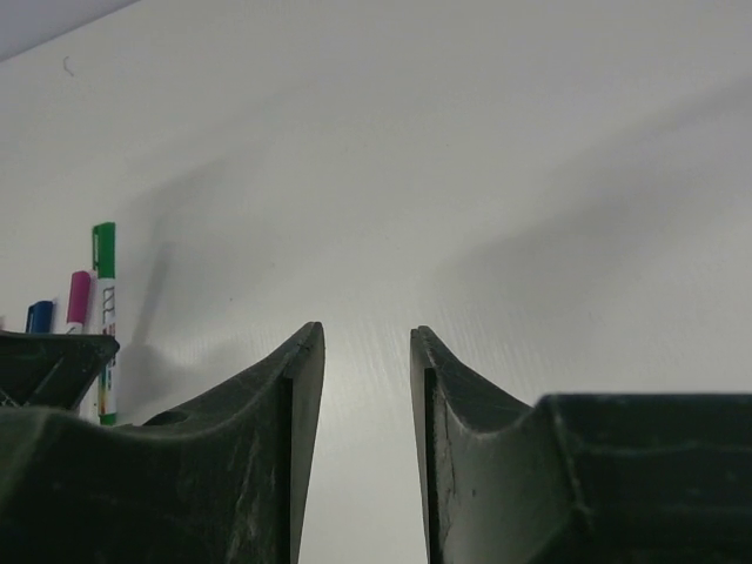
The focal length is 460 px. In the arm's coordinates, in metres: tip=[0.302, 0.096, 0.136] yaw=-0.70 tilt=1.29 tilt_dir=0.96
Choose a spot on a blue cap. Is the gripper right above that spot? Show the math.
Blue cap: at (38, 315)
Going straight down, the gripper lands at: (442, 391)
Gap right in the picture ≈ -0.304 m
Gap up in the picture ≈ 0.066 m
Picture right, in the arm's axes = (cos(yaw), sin(yaw)) = (cos(-0.70), sin(-0.70)) = (0.765, -0.644)
Picture up, in the arm's axes = (-sin(yaw), cos(yaw)) = (0.644, 0.765)
Move = gap right · picture right + gap up · picture up = -0.304 · (0.765, -0.644) + 0.066 · (0.644, 0.765) = (-0.190, 0.246) m
New position = tip + move = (0.302, 0.096) + (-0.190, 0.246) = (0.112, 0.342) m
Length of the move = √((-0.190)² + 0.246²) = 0.311 m
Lined up (within 0.02 m)? 0.311 ≥ 0.02, so no
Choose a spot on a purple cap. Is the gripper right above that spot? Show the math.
Purple cap: at (78, 297)
Going straight down, the gripper lands at: (442, 391)
Gap right in the picture ≈ -0.271 m
Gap up in the picture ≈ 0.078 m
Picture right, in the arm's axes = (cos(yaw), sin(yaw)) = (cos(-0.70), sin(-0.70)) = (0.765, -0.644)
Picture up, in the arm's axes = (-sin(yaw), cos(yaw)) = (0.644, 0.765)
Move = gap right · picture right + gap up · picture up = -0.271 · (0.765, -0.644) + 0.078 · (0.644, 0.765) = (-0.157, 0.234) m
New position = tip + move = (0.302, 0.096) + (-0.157, 0.234) = (0.145, 0.330) m
Length of the move = √((-0.157)² + 0.234²) = 0.282 m
Lined up (within 0.02 m)? 0.282 ≥ 0.02, so no
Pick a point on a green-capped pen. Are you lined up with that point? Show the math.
Green-capped pen: at (103, 295)
Going straight down, the gripper lands at: (442, 391)
Gap right in the picture ≈ -0.249 m
Gap up in the picture ≈ 0.078 m
Picture right, in the arm's axes = (cos(yaw), sin(yaw)) = (cos(-0.70), sin(-0.70)) = (0.765, -0.644)
Picture up, in the arm's axes = (-sin(yaw), cos(yaw)) = (0.644, 0.765)
Move = gap right · picture right + gap up · picture up = -0.249 · (0.765, -0.644) + 0.078 · (0.644, 0.765) = (-0.140, 0.220) m
New position = tip + move = (0.302, 0.096) + (-0.140, 0.220) = (0.162, 0.316) m
Length of the move = √((-0.140)² + 0.220²) = 0.261 m
Lined up (within 0.02 m)? 0.261 ≥ 0.02, so no
